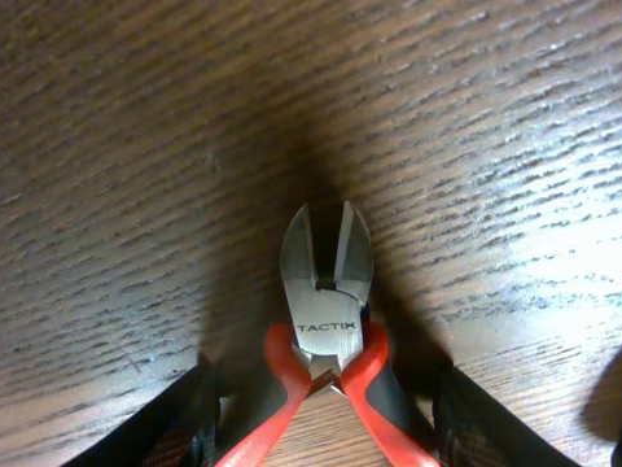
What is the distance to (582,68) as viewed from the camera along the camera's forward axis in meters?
0.062

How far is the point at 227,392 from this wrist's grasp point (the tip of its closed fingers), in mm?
23

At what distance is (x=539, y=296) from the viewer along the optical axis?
8.3cm

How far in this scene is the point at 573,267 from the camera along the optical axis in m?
0.079

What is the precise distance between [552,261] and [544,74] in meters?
0.035

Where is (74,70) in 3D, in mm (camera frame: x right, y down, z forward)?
(-36, -25, 65)

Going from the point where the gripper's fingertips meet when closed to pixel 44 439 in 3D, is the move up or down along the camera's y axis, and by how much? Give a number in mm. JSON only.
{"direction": "down", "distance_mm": 19}

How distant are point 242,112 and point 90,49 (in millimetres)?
24

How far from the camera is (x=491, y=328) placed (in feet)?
0.286

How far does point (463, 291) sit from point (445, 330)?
0.010 meters

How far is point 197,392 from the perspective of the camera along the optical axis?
0.081 m

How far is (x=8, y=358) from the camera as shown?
0.315 ft

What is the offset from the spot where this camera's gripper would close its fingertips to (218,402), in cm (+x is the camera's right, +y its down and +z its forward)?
(-2.4, 0.4, 0.2)

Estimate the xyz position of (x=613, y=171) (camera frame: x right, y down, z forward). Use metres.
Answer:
(0.052, -0.011, 0.070)

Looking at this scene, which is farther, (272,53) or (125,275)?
(125,275)

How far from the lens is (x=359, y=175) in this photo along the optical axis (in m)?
0.072

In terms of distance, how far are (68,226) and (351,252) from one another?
0.052 metres

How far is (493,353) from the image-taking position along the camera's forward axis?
0.091 meters

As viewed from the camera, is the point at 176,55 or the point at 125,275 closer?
the point at 176,55

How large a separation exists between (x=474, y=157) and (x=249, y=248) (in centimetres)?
4.3

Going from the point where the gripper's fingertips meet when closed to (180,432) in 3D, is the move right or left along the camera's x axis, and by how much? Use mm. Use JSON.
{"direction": "left", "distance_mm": 26}

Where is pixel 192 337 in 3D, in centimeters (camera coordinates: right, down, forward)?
(-2.5, 2.2, 9.1)

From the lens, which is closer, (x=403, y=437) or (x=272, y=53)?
(x=272, y=53)

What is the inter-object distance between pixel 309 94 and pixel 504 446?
0.060 m

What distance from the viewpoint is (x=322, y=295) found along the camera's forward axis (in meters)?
0.078
